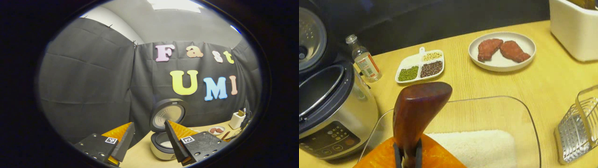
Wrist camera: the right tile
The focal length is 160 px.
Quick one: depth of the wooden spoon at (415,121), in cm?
~8.9 cm
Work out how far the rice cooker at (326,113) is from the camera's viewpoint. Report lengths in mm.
~157 mm
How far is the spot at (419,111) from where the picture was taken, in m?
~0.085 m
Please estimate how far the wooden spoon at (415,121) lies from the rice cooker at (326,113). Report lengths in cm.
~15.9 cm
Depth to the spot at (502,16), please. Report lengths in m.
~0.576 m
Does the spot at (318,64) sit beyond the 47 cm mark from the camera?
nope
